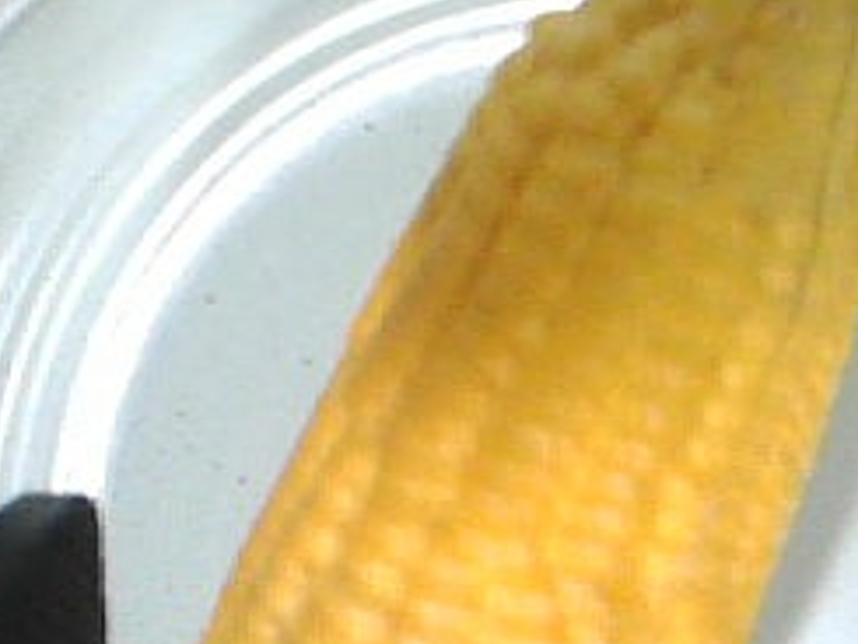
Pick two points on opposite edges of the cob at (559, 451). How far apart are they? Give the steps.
True size: about 3.8 cm
Edge pixels: (344, 350), (774, 553)
Apparent size = sqrt((774 - 344)^2 + (553 - 350)^2) = 476 px
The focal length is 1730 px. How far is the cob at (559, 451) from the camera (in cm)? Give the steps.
Distance from the camera = focal length * true size / apparent size = 1730 * 3.8 / 476 = 13.8 cm
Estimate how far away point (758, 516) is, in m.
0.131
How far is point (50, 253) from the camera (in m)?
0.203
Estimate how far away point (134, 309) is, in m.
0.205
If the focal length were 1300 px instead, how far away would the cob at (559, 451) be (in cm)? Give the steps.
Distance from the camera = focal length * true size / apparent size = 1300 * 3.8 / 476 = 10.4 cm
